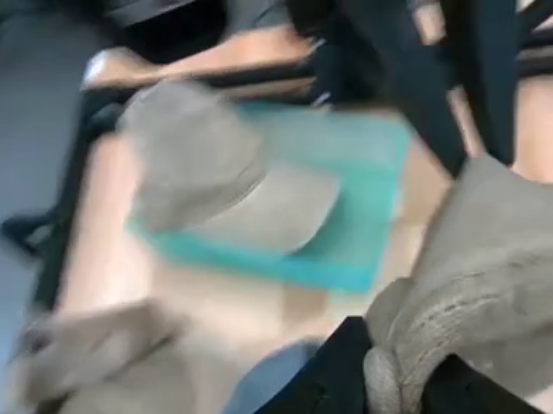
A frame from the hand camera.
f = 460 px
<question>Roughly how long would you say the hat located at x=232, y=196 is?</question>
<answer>212 millimetres.</answer>
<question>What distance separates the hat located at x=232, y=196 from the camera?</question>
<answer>443 millimetres.</answer>
